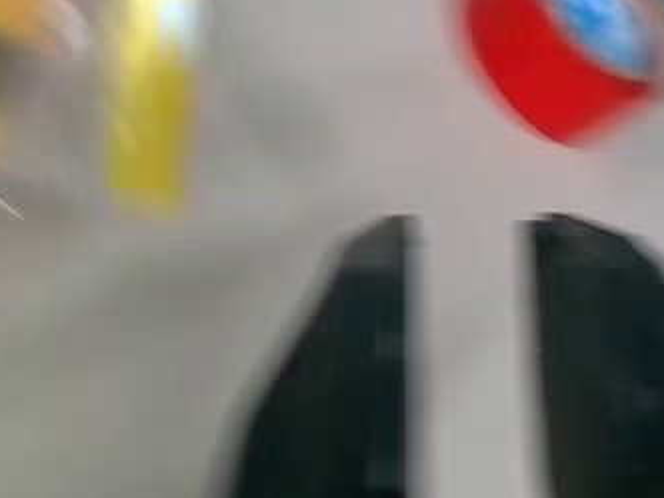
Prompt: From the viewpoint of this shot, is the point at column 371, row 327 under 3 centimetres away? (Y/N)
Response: N

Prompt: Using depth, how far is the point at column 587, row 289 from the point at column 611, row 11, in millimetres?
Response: approximately 366 millimetres

